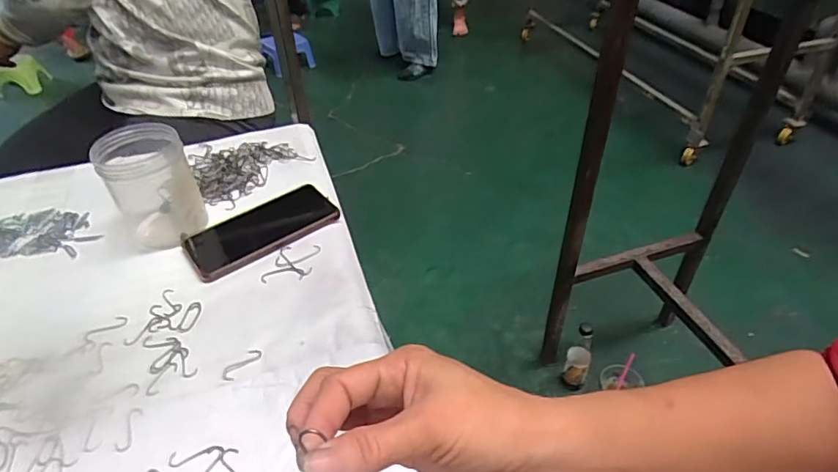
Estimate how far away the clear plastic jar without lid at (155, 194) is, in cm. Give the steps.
Edge pixels: (124, 126), (179, 245)
Physical span ~ 15.2 cm
Apparent span = sqrt((179 - 124)**2 + (245 - 126)**2) = 131 px
Focal length ~ 510 px
Depth = focal length * physical span / apparent span = 510 * 15.2 / 131 = 59.2 cm
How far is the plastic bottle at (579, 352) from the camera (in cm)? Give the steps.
Edge pixels: (588, 322), (570, 388)
Physical span ~ 16.9 cm
Apparent span = sqrt((588 - 570)**2 + (388 - 322)**2) = 68 px
Depth = focal length * physical span / apparent span = 510 * 16.9 / 68 = 126.8 cm
